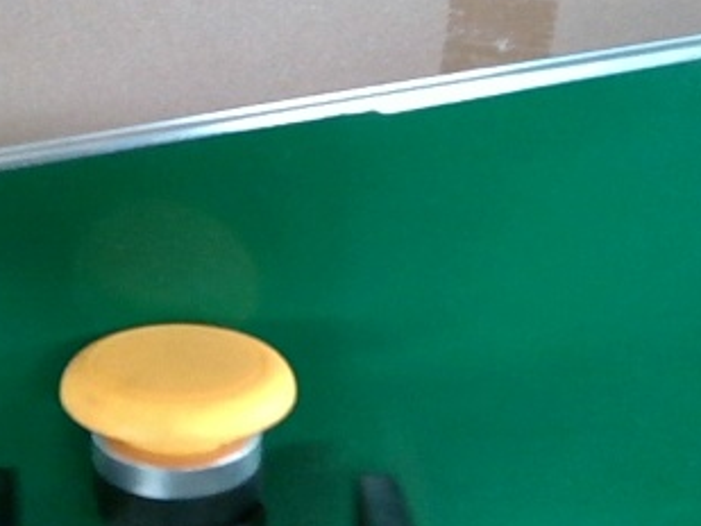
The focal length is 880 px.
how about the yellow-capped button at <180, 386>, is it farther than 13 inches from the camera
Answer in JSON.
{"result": false}
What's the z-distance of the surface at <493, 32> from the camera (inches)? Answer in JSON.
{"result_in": 9.1}
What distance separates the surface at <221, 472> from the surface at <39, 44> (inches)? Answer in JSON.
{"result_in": 4.8}
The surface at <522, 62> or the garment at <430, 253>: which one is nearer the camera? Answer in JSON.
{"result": null}
